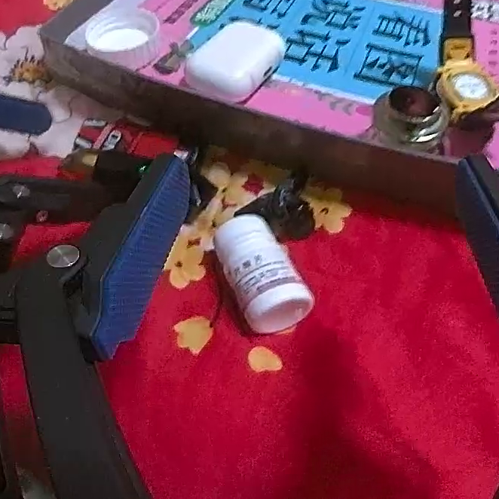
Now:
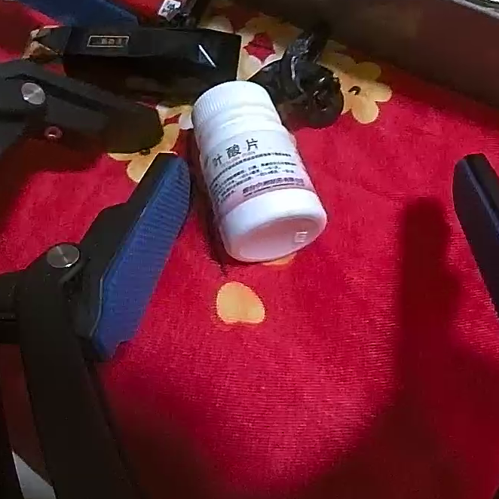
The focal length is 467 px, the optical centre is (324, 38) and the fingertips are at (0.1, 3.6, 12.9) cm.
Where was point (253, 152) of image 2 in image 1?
[260, 263]
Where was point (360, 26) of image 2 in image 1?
[327, 161]
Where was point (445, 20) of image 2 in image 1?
[385, 155]
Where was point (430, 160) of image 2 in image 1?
[384, 255]
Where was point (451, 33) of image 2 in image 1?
[390, 163]
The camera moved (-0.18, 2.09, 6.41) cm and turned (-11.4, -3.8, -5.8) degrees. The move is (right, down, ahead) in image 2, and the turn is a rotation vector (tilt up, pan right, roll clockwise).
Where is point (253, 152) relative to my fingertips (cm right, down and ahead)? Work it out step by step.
In image 1: (260, 263)
Lens distortion: too large to triangulate
Depth by eye ≈ 11.2 cm
Right of the camera = (x − centre x) × depth / focal length = (253 − 324) × 11.2 / 467 = -1.7 cm
Down from the camera = (y − centre y) × depth / focal length = (152 − 38) × 11.2 / 467 = 2.7 cm
From the fingertips = (right, down, depth) − fingertips = (-1.7, 2.7, 11.2) − (0.1, 3.6, 12.9) = (-1.8, -0.9, -1.7) cm
Is that point where the fingertips would close? maybe
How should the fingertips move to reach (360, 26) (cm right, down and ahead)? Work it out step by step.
In image 1: (327, 161)
Lens distortion: too large to triangulate
Depth by eye ≈ 15.7 cm
Right of the camera = (x − centre x) × depth / focal length = (360 − 324) × 15.7 / 467 = 1.2 cm
Down from the camera = (y − centre y) × depth / focal length = (26 − 38) × 15.7 / 467 = -0.4 cm
From the fingertips = (right, down, depth) − fingertips = (1.2, -0.4, 15.7) − (0.1, 3.6, 12.9) = (1.1, -4.0, 2.8) cm
Is that point where the fingertips would close? no
